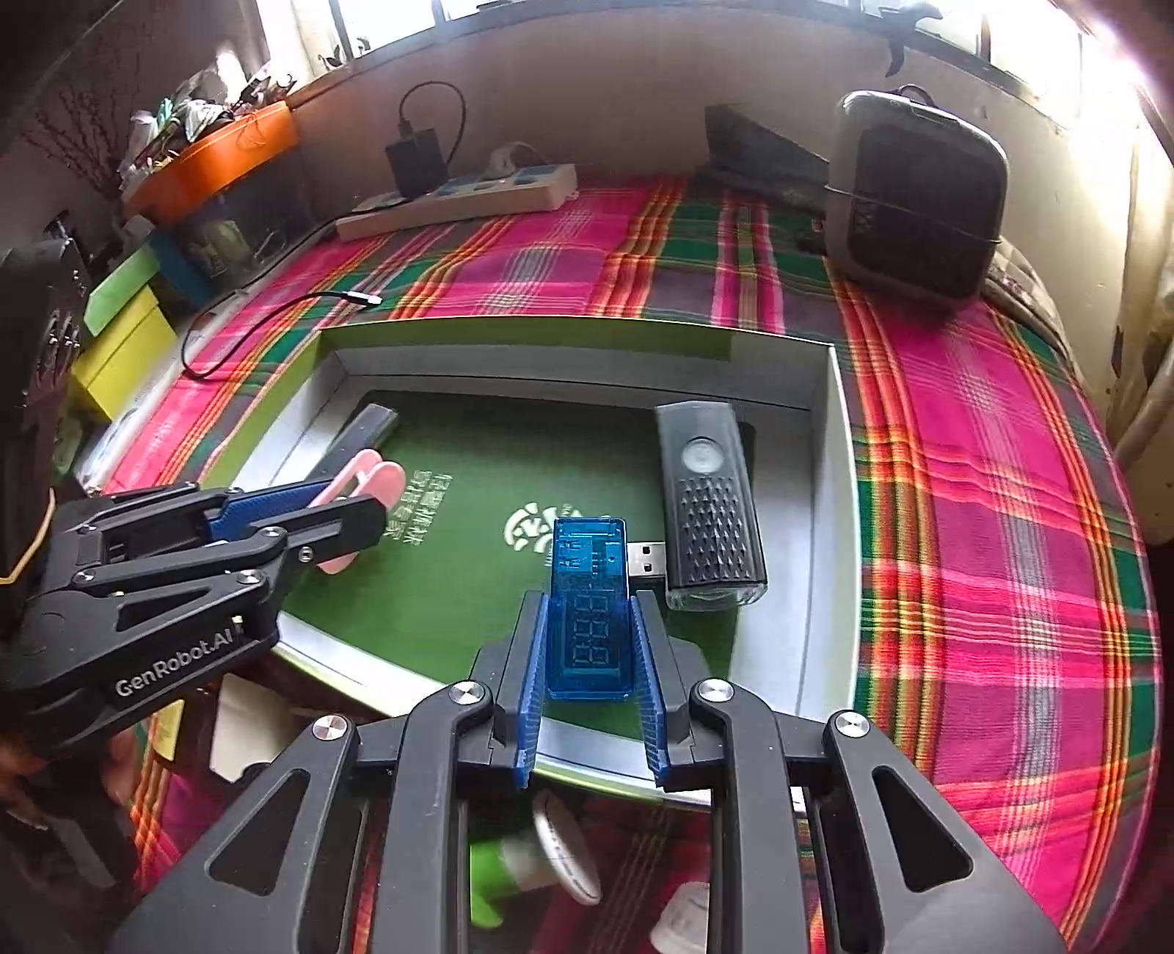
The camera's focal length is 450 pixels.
Question: teleop here, will the black light fit between the pads at 5.3 cm open? Yes or no?
Answer: yes

Question: Please compute the straight-line distance between the black light near (708, 506) and the grey speaker near (916, 191).
Answer: about 23.3 cm

Question: Out of the grey speaker and the blue USB meter, which is closer in?
Answer: the blue USB meter

